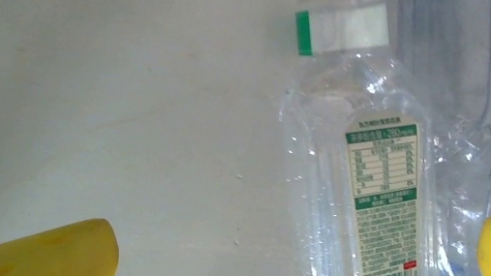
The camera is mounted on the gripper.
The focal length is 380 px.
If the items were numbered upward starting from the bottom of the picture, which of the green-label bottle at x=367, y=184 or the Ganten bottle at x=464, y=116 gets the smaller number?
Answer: The green-label bottle
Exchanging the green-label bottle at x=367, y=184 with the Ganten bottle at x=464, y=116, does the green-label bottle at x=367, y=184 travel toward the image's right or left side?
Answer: Right
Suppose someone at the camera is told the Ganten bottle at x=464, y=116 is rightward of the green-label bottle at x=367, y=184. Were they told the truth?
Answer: Yes
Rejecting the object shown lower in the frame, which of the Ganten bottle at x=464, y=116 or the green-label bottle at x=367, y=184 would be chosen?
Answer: The Ganten bottle
